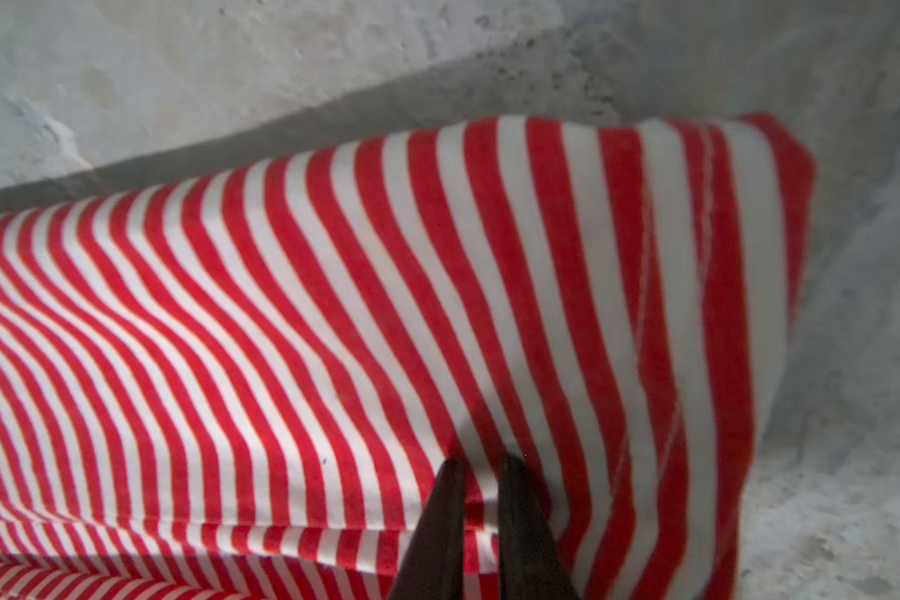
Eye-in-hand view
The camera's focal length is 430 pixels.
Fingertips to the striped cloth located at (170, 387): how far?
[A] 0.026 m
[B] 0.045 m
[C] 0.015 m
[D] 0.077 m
D

